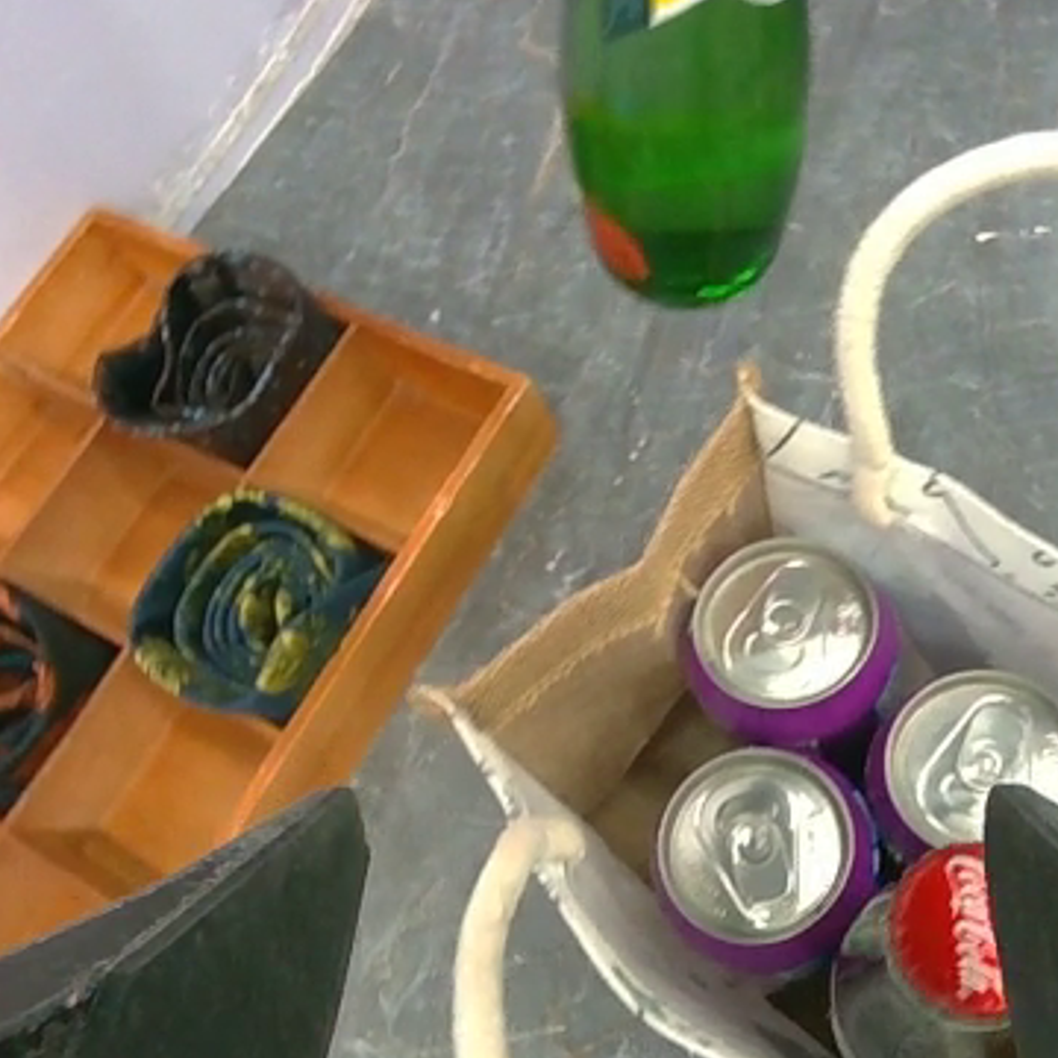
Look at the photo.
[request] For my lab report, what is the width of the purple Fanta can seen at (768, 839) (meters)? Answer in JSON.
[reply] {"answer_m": 0.060}
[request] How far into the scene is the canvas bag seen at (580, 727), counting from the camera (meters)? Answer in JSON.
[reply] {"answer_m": 0.358}
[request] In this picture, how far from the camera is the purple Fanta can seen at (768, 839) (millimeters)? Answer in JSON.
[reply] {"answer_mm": 316}
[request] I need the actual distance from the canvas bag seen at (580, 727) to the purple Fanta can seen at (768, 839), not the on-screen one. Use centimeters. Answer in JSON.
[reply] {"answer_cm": 7.5}
